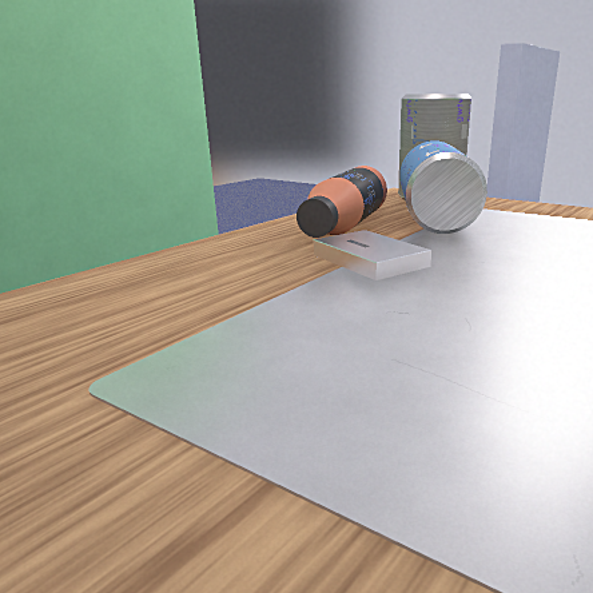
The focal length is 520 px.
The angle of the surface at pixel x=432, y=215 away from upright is 0 degrees.
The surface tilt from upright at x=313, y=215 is 0 degrees.
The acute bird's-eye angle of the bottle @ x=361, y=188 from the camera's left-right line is 67 degrees.
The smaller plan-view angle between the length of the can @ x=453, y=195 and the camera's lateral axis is 82 degrees.
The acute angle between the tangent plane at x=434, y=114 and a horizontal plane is 90 degrees.
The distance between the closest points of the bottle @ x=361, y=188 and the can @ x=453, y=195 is 1.4 centimeters.
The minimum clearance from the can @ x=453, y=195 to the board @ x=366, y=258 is 5.1 centimeters.
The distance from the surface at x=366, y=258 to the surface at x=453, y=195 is 13.1 centimeters.
